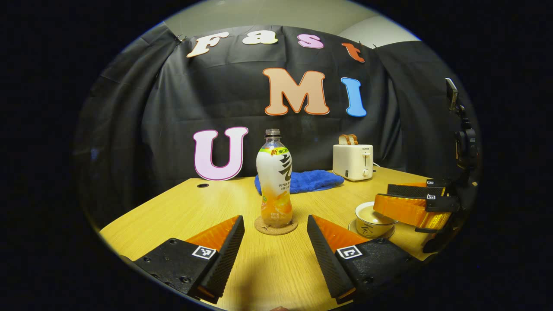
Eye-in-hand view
**Question:** Judging by depth only, is pixel [312, 261] nearer to the viewer than pixel [284, 88]?
a) No
b) Yes
**Answer:** b)

**Question:** Given pixel [189, 156] and pixel [367, 145], return the one farther from the camera.
a) pixel [367, 145]
b) pixel [189, 156]
**Answer:** b)

**Question:** What distance is there between pixel [312, 261] and pixel [367, 145]?
a) 49.8 centimeters
b) 31.8 centimeters
**Answer:** a)

**Question:** How far does pixel [284, 88] sit from pixel [217, 120]?
a) 38.8 centimeters
b) 19.3 centimeters
**Answer:** a)

**Question:** How far back from the lens is pixel [189, 183]?
a) 56.5 centimeters
b) 103.0 centimeters
**Answer:** a)

